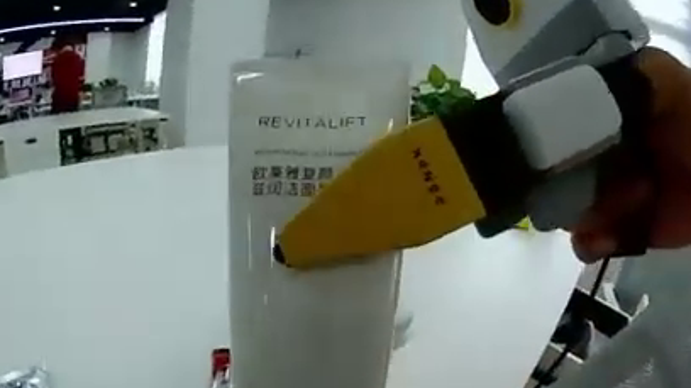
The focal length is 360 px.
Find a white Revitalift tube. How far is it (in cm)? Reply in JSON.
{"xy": [312, 332], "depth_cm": 8.1}
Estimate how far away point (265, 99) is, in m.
0.07
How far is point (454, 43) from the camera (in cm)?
222.4
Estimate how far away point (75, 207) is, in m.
0.62
